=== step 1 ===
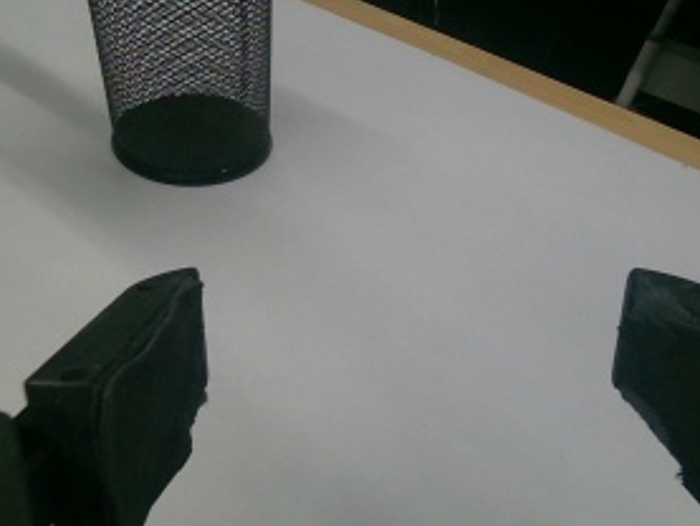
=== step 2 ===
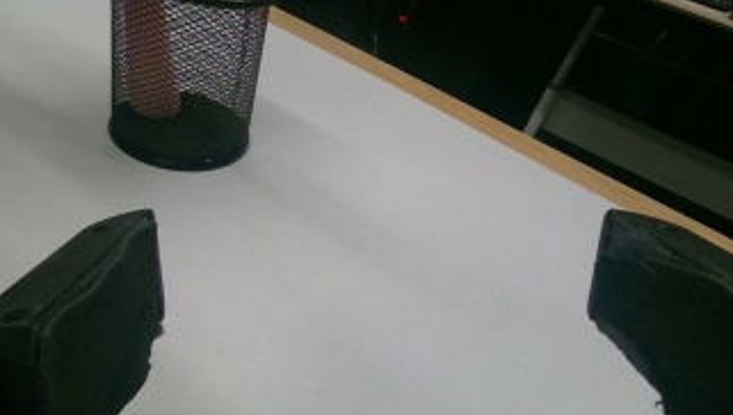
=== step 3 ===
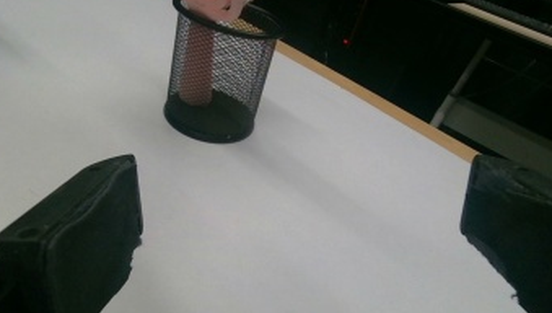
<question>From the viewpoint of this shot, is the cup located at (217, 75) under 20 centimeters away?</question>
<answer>No.</answer>
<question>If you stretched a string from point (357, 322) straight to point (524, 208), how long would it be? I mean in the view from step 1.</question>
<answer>approx 12.9 centimeters</answer>
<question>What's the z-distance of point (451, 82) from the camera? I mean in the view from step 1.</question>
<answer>Approximately 40.1 centimeters.</answer>
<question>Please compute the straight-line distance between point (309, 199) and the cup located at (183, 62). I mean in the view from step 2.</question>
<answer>I get 10.1 centimeters.</answer>
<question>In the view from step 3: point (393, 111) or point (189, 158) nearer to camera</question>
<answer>Point (189, 158) is the nearer one.</answer>
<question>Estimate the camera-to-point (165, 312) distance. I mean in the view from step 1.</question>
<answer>Close to 8.1 centimeters.</answer>
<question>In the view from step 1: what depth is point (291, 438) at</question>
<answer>18.3 centimeters, roughly.</answer>
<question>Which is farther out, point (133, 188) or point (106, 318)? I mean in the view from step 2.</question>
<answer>It's point (133, 188).</answer>
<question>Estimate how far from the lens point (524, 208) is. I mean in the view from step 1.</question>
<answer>Roughly 29.7 centimeters.</answer>
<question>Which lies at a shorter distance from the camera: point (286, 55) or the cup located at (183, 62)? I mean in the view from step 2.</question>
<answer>Pretty sure it's the cup located at (183, 62).</answer>
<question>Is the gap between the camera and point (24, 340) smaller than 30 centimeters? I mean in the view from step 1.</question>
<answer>Yes.</answer>
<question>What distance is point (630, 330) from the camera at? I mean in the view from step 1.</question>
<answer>Roughly 8.9 centimeters.</answer>
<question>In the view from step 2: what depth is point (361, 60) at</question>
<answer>Around 53.8 centimeters.</answer>
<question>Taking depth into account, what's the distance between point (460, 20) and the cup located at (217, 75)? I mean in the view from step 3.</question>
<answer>I'd say 99.5 centimeters.</answer>
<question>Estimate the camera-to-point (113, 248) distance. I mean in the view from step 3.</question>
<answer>7.4 centimeters from the camera.</answer>
